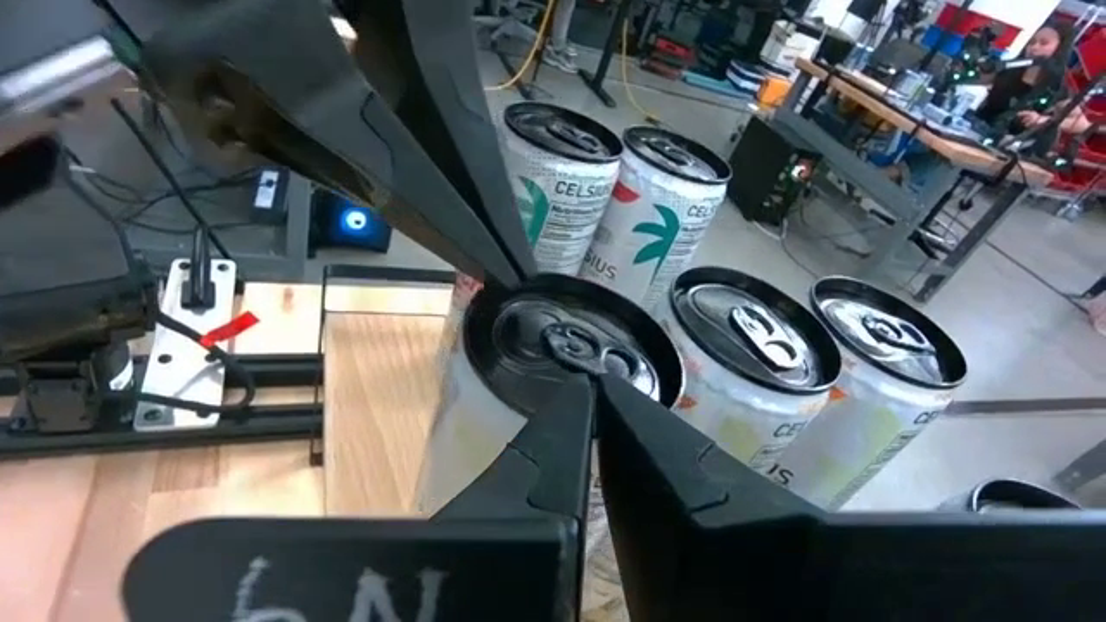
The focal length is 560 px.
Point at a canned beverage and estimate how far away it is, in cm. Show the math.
Pixel: (674, 175)
Edges: (611, 205), (701, 235)
Apparent span = √((701 − 611)² + (235 − 205)²) = 95 px
Real span ≈ 4.4 cm
Distance from the camera = focal length × real span / apparent span = 560 × 4.4 / 95 = 25.9 cm
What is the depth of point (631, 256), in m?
0.262
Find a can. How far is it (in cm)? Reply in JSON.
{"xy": [904, 365], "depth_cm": 17.2}
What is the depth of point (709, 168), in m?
0.259
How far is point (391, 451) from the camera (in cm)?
27.4
